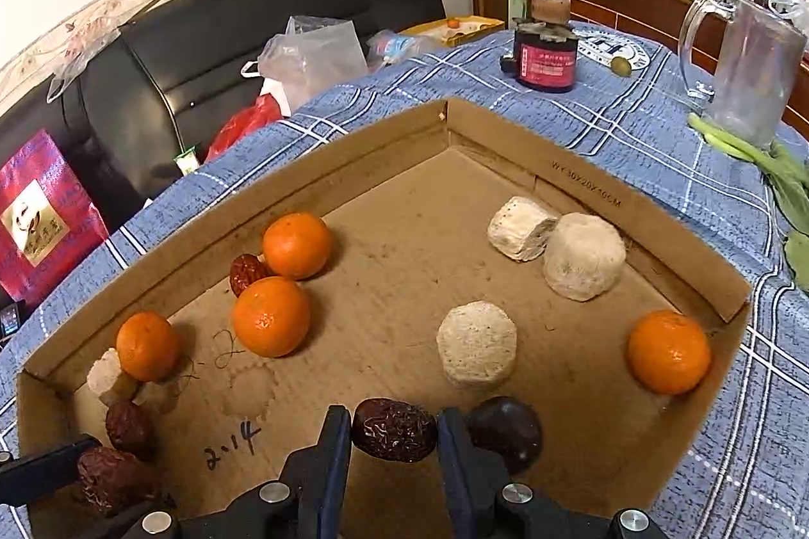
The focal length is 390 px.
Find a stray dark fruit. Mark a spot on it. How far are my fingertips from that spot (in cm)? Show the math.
Where the fingertips would meet: at (392, 423), depth ≈ 12.9 cm
Stray dark fruit: at (400, 432), depth ≈ 11.7 cm
Ahead = object depth - fingertip depth = 11.7 - 12.9 = -1.2 cm
Right of the fingertips ≈ 0.2 cm
Down from the fingertips ≈ 0.0 cm
Straight-line distance = √(ahead² + right² + down²) = √((-1.2)² + 0.2² + 0.0²) = 1.2 cm
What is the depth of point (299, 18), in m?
0.638
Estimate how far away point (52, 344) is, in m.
0.149
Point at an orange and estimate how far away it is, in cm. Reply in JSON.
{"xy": [667, 348], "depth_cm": 12.0}
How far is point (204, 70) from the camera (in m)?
0.744
